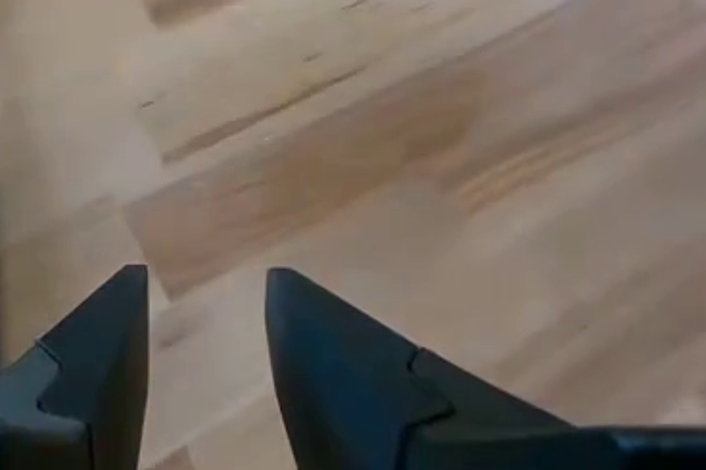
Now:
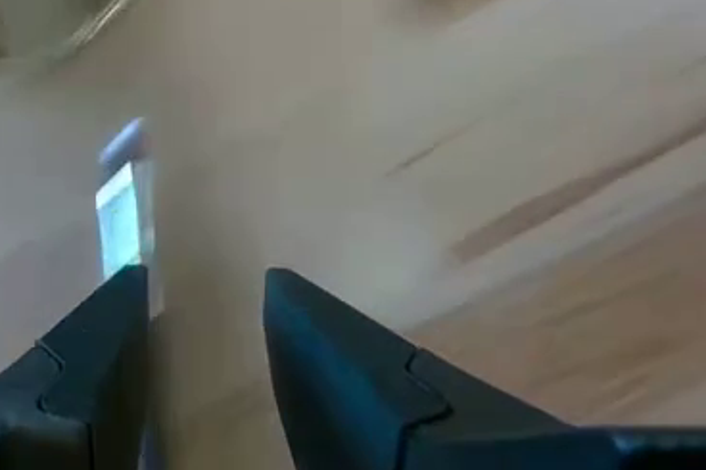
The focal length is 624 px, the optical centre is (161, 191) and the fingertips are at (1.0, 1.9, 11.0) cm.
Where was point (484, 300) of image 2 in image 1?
[183, 184]
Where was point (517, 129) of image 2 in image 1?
[203, 92]
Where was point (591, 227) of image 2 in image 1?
[244, 146]
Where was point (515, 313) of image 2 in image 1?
[199, 192]
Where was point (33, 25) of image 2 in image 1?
out of view
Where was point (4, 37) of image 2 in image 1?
out of view
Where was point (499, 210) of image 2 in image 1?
[192, 134]
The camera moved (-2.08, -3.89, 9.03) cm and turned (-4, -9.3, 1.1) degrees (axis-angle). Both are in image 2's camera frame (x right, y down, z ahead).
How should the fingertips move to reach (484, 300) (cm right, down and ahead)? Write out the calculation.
In image 1: (183, 184)
Lens distortion: small
Corrected for the turn = (183, 184) rotated by (4, 9.3, -1.1) degrees = (286, 138)
Disparity in x = 286 - 484 = -198 px
Pixels from centre = 286 - 161 = 125 px
Depth = (focal length · move right - pixels from centre · move ahead) / disparity = (624 · (-2.08) - 125 · 9.03) / (-198) = (-1297.92 - 1128.75) / (-198) = -2426.67 / (-198) = 12.3 cm
Right of the camera = (x - centre x) · depth / focal length = (484 - 161) · 12.3 / 624 = 6.4 cm
Down from the camera = (y - centre y) · depth / focal length = (300 - 191) · 12.3 / 624 = 2.1 cm
Offset = (right, down, depth) - fingertips = (6.4, 2.1, 12.3) - (1.0, 1.9, 11.0) = (5.4, 0.2, 1.3) cm
Between the fingers? no
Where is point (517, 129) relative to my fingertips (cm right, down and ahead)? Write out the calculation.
In image 1: (203, 92)
Lens distortion: small
Corrected for the turn = (203, 92) rotated by (4, 9.3, -1.1) degrees = (306, 42)
Disparity in x = 306 - 517 = -211 px
Pixels from centre = 306 - 161 = 145 px
Depth = (focal length · move right - pixels from centre · move ahead) / disparity = (624 · (-2.08) - 145 · 9.03) / (-211) = (-1297.92 - 1309.35) / (-211) = -2607.27 / (-211) = 12.4 cm
Right of the camera = (x - centre x) · depth / focal length = (517 - 161) · 12.4 / 624 = 7.1 cm
Down from the camera = (y - centre y) · depth / focal length = (129 - 191) · 12.4 / 624 = -1.2 cm
Offset = (right, down, depth) - fingertips = (7.1, -1.2, 12.4) - (1.0, 1.9, 11.0) = (6.1, -3.1, 1.4) cm
Between the fingers? no
